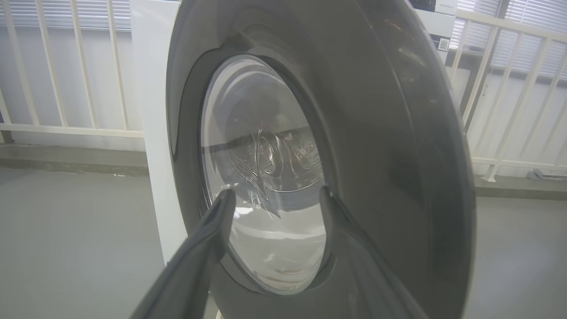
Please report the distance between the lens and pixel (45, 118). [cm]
125.7
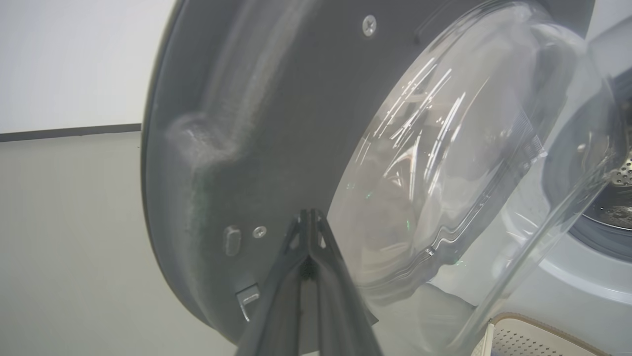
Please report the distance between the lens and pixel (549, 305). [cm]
46.7
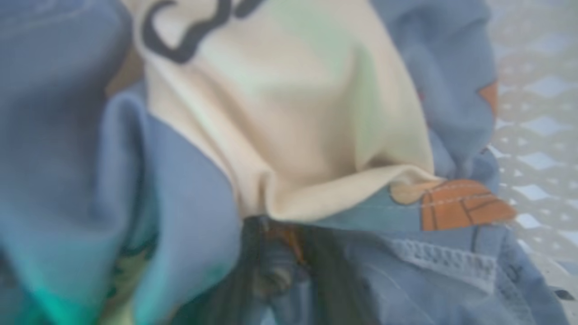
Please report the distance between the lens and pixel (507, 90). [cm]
16.0
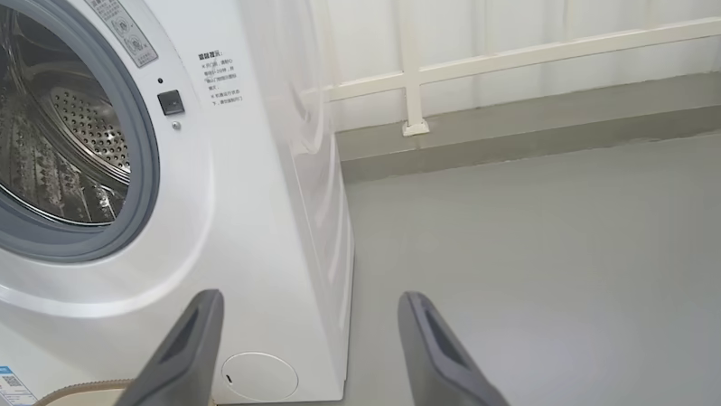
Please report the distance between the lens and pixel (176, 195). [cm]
47.9
